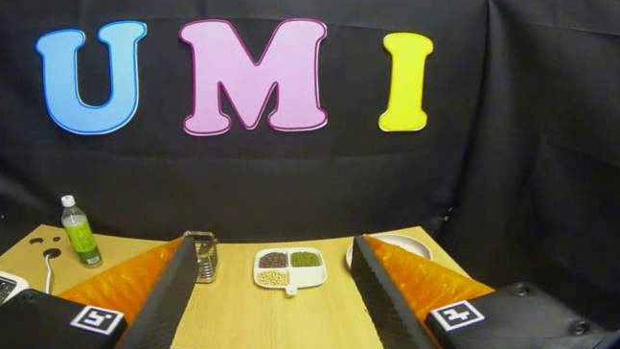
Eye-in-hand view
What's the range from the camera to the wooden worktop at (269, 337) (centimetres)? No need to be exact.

49cm

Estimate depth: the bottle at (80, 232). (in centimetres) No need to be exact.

56cm

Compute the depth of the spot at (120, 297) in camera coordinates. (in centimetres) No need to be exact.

9cm

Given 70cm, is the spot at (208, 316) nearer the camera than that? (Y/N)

Y

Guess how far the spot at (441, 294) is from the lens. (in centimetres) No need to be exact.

10cm

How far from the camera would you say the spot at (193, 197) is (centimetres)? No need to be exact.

79cm

